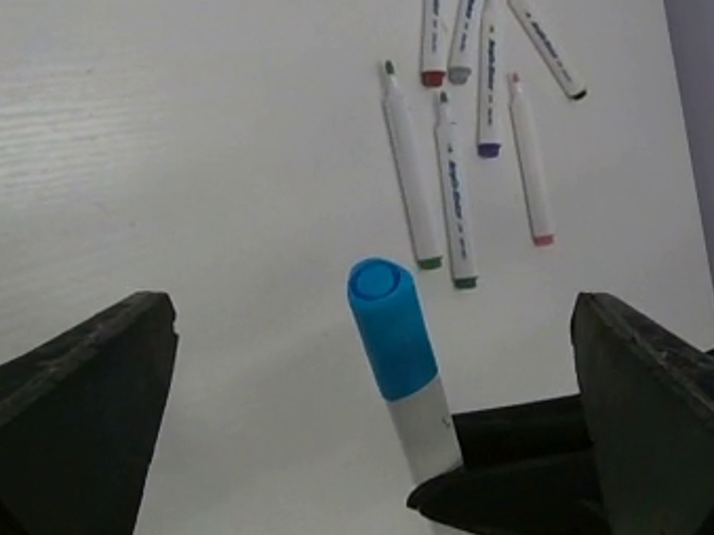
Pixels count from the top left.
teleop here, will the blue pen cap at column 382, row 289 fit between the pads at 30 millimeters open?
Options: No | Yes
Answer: Yes
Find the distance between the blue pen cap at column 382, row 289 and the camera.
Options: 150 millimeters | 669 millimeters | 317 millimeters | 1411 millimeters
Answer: 150 millimeters
